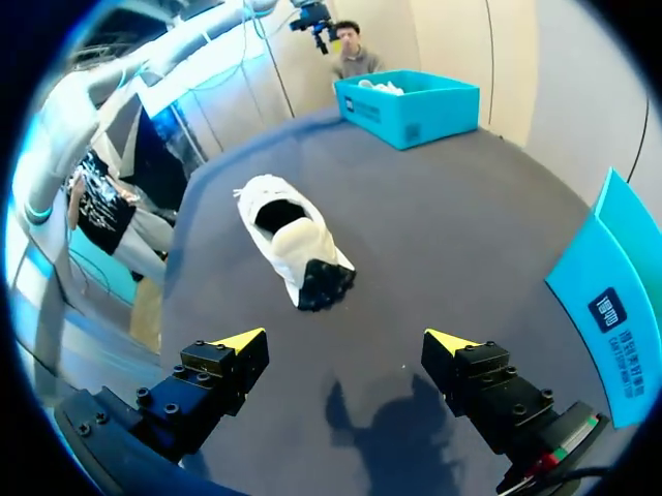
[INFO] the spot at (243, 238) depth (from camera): 393 millimeters
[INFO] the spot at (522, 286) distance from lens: 229 millimeters
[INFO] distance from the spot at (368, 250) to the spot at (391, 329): 121 millimeters
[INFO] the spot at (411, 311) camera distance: 252 millimeters
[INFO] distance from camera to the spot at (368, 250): 318 millimeters
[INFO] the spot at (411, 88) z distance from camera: 626 millimeters
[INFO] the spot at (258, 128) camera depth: 1700 millimeters
